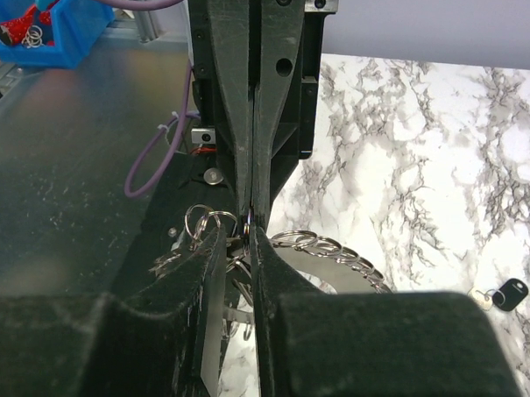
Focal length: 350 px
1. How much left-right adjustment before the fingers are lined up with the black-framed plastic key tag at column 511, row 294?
right 29.4 centimeters
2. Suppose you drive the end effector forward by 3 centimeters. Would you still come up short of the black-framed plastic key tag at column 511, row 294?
yes
